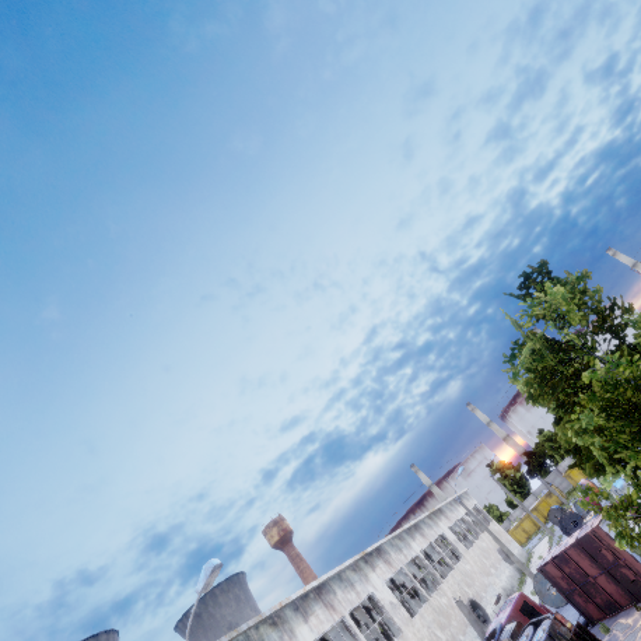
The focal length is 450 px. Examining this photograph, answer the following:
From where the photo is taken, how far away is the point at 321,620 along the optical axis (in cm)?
2327

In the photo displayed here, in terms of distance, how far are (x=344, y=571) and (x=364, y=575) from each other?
1.86m

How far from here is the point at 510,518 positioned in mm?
76625

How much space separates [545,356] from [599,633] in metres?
19.7

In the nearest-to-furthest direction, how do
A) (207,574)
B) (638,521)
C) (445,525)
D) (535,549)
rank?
(638,521) → (207,574) → (445,525) → (535,549)

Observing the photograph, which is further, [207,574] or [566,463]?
[566,463]

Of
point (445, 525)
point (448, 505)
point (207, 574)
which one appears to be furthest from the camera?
point (448, 505)

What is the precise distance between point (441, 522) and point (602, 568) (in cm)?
2625

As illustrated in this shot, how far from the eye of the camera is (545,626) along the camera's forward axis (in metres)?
16.8

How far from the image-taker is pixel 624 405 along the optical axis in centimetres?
890

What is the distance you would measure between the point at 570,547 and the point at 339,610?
12.2 meters

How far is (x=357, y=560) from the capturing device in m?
29.9

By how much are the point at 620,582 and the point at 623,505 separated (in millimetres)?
16351

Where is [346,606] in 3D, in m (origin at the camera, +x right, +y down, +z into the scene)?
(1.42, 15.81, 25.47)

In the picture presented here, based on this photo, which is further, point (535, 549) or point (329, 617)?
point (535, 549)

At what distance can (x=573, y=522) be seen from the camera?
40.7 meters

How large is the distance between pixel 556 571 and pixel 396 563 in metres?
12.8

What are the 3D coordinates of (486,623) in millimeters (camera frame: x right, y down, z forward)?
(12287, 22407, 34275)

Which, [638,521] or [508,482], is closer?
[638,521]

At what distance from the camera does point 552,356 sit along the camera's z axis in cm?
939

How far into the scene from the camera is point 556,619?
648 inches

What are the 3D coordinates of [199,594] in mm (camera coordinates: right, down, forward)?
(-3166, 7124, 11942)

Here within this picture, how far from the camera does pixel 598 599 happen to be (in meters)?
21.7
